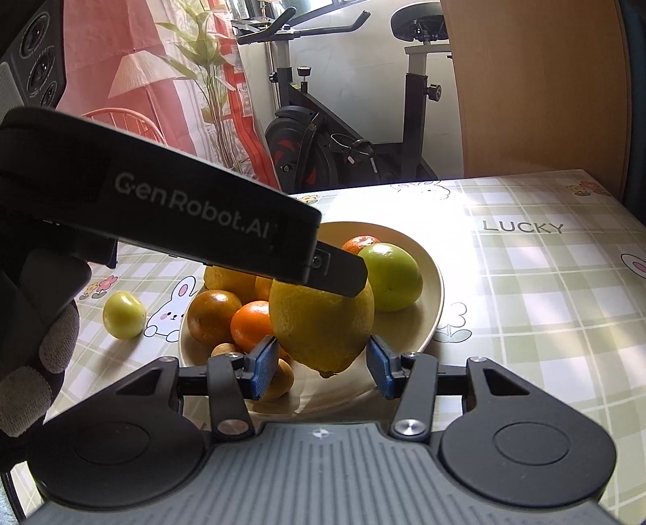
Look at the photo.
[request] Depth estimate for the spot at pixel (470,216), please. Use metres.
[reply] It's 0.290 m away.
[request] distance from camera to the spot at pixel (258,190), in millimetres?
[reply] Approximately 61 mm.
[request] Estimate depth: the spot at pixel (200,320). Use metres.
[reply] The camera is 0.197 m from the spot at pixel (200,320).
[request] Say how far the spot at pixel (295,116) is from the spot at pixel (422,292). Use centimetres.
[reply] Approximately 111.4 cm.
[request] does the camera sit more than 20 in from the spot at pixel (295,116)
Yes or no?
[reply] yes
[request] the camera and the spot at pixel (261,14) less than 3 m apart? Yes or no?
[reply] yes
